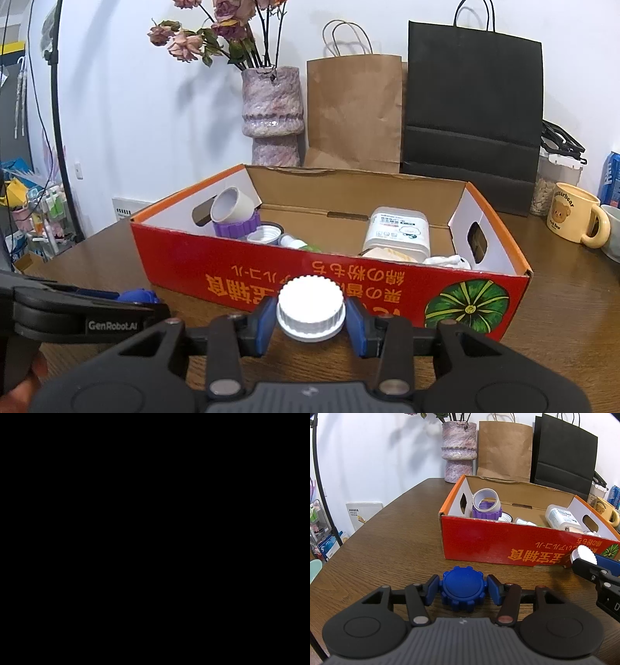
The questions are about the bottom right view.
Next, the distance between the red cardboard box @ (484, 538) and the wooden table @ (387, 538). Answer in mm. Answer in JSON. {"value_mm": 183}
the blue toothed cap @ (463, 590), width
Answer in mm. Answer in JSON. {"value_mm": 44}
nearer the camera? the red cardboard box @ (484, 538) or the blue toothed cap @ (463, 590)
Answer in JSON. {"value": "blue toothed cap"}
